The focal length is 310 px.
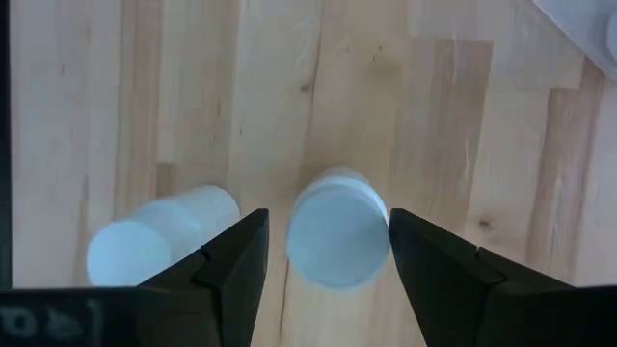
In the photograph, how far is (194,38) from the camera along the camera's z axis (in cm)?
17.3

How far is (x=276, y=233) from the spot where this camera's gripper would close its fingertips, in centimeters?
7.7

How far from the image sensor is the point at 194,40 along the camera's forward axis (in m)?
0.173

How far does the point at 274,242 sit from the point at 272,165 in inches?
1.75

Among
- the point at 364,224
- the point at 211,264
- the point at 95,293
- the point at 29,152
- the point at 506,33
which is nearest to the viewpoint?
the point at 95,293

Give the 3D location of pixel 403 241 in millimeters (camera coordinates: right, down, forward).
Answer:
(29, 20, 95)

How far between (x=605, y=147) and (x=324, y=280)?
0.527 ft

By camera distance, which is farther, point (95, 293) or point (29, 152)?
point (29, 152)

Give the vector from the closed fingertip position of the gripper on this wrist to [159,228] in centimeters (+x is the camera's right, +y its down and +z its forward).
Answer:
(-6.6, 0.2, 0.7)

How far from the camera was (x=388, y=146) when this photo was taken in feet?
0.550

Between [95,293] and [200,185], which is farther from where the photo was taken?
[200,185]

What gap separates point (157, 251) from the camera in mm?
114

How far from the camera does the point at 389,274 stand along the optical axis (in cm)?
17.5

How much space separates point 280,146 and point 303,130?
0.052 ft

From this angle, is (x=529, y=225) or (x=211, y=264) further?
(x=529, y=225)

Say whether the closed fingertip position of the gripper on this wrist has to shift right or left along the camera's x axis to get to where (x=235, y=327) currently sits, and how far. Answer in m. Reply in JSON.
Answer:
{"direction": "left", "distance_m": 0.027}

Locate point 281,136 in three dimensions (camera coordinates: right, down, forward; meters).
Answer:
(-0.014, -0.021, 0.173)

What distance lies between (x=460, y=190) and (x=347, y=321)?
97 mm

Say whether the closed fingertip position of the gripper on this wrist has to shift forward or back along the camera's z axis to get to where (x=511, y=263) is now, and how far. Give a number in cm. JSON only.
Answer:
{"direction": "back", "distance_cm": 4.1}

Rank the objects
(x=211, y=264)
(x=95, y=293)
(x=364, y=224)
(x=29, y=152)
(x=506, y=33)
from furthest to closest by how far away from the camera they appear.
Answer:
(x=29, y=152) → (x=506, y=33) → (x=364, y=224) → (x=211, y=264) → (x=95, y=293)

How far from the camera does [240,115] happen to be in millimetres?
174

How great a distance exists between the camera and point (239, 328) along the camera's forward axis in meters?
0.073

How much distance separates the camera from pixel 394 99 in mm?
165

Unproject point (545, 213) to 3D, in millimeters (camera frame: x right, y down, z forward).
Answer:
(125, 21, 163)

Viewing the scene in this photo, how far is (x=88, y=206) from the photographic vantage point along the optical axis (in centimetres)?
19.0

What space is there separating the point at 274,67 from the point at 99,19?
4.17 inches

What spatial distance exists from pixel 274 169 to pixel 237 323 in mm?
111
